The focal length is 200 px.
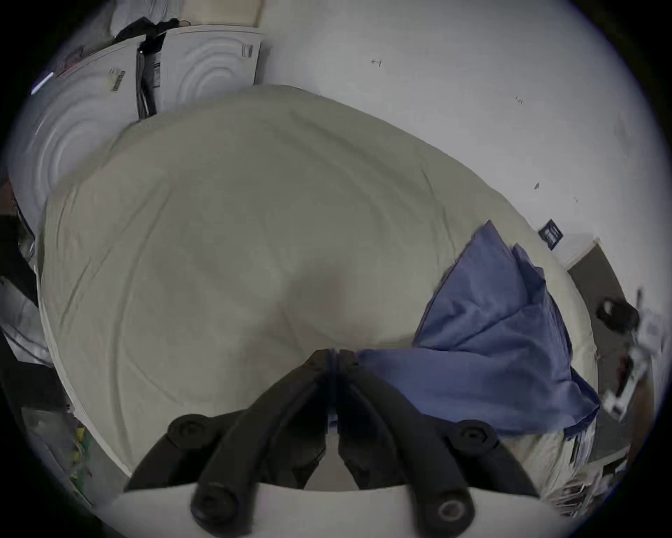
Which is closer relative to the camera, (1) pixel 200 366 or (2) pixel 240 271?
(1) pixel 200 366

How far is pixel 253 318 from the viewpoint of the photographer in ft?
0.433

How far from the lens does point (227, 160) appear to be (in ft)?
0.715

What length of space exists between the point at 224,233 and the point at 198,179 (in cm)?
10.5

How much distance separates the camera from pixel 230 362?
112mm

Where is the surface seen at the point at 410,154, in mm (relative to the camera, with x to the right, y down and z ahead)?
(195, -304, 444)

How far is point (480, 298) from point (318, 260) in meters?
0.213

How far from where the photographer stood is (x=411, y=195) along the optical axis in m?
0.286

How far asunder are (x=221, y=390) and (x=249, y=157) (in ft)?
0.896

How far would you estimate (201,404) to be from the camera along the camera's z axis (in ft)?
0.296

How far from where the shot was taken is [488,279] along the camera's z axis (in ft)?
0.779

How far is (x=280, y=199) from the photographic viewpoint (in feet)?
0.658

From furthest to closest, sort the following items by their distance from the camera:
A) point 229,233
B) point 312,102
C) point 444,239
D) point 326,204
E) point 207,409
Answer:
point 312,102 > point 444,239 > point 326,204 > point 229,233 > point 207,409

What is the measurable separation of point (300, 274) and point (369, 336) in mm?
75

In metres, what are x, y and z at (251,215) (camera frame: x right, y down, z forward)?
(-0.084, -0.053, 0.179)

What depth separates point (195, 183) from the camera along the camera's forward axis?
0.183 m

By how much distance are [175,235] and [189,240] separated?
0.060 feet

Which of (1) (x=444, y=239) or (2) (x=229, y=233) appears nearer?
(2) (x=229, y=233)

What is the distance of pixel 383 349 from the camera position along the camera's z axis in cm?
14.7

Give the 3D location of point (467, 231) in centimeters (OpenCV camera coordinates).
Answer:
(22.5, -6.6, 29.1)

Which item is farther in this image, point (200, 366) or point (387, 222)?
point (387, 222)

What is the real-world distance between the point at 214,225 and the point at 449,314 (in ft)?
0.828

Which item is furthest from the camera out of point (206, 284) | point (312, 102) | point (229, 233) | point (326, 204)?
point (312, 102)
